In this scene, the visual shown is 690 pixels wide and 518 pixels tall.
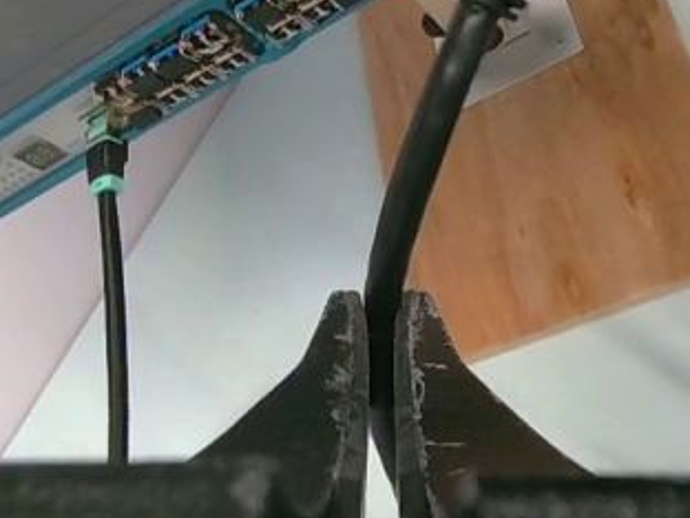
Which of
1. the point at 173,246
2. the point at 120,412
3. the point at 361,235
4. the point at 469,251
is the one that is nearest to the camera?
the point at 120,412

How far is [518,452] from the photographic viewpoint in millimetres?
82

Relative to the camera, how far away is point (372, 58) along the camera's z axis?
653mm

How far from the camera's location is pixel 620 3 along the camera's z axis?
54.5 cm

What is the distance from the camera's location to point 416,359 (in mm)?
111

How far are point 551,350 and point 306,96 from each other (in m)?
0.30

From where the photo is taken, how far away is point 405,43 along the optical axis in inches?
25.15

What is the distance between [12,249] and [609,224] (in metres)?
0.47

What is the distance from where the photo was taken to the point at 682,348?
46.4 cm

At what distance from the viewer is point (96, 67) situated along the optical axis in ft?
1.02

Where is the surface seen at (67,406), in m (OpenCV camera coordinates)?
(-0.232, 0.122, 0.746)

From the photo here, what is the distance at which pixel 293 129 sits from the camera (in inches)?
27.20

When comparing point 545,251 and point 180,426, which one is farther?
point 180,426

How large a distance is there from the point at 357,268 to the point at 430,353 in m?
0.50

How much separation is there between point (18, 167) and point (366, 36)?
365mm

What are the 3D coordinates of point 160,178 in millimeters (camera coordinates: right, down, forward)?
(-160, -71, 758)

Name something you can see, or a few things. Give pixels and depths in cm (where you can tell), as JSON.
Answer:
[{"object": "thin black cable", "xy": [412, 164]}, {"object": "brown wooden board", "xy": [578, 164], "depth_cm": 52.6}]

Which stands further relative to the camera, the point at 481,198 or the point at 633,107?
the point at 481,198
